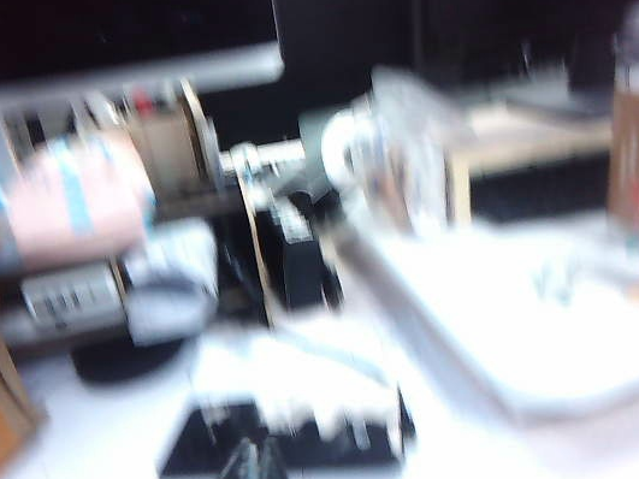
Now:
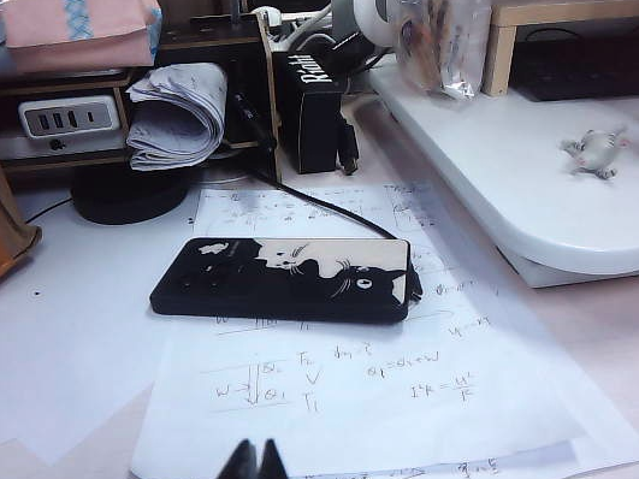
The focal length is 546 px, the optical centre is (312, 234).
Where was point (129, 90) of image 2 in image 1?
[128, 268]
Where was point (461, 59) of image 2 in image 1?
[425, 202]
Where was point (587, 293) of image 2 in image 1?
[571, 416]
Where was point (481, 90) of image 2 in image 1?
[448, 225]
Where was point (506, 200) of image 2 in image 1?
[480, 335]
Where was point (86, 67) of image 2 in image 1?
[87, 249]
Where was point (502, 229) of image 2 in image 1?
[480, 364]
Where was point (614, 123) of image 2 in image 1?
[570, 245]
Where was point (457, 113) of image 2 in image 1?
[428, 249]
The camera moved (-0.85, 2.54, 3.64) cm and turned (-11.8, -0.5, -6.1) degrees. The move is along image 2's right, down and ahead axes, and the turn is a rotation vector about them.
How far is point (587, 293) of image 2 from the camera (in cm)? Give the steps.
Match in image 1: (571, 416)
Lens distortion: small
Without the rotation = (571, 416) rotated by (11.8, 0.5, 6.1) degrees = (550, 323)
Disparity in x = 550 - 587 = -37 px
Pixels from centre = 550 - 312 = 238 px
Depth = (focal length * move right - pixels from centre * move ahead) / disparity = (546 * (-0.85) - 238 * 3.64) / (-37) = (-464.1 - 866.32) / (-37) = -1330.42 / (-37) = 36.0 cm
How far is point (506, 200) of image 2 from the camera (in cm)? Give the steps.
Match in image 1: (480, 335)
Lens distortion: small
Without the rotation = (480, 335) rotated by (11.8, 0.5, 6.1) degrees = (476, 239)
Disparity in y = 239 - 200 = 39 px
Pixels from centre = 239 - 234 = 5 px
Depth = (focal length * move down - pixels from centre * move ahead) / disparity = (546 * 2.54 - 5 * 3.64) / 39 = (1386.84 - 18.2) / 39 = 1368.64 / 39 = 35.1 cm
